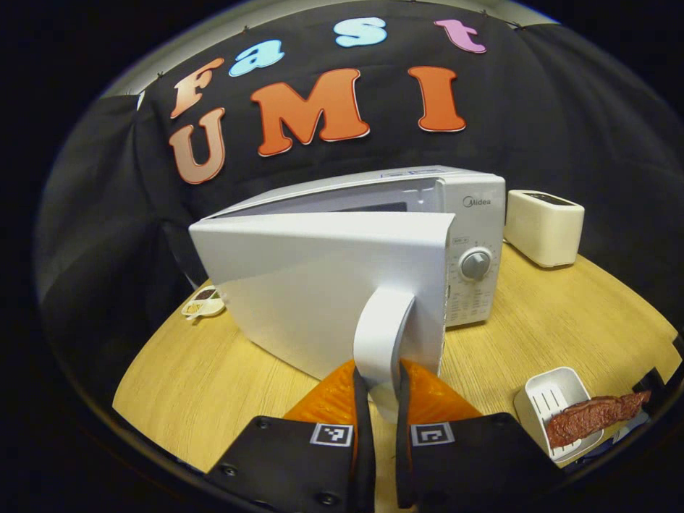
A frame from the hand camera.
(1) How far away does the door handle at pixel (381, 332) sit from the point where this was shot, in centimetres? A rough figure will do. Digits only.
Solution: 10
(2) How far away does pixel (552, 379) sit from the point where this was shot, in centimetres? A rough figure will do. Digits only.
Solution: 14
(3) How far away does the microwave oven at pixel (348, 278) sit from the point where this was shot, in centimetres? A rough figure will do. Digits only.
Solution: 13
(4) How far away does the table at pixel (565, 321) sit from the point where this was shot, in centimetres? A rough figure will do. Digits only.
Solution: 22
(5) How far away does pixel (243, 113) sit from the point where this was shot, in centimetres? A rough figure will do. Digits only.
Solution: 59
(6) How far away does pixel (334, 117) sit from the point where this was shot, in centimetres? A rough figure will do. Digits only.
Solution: 60
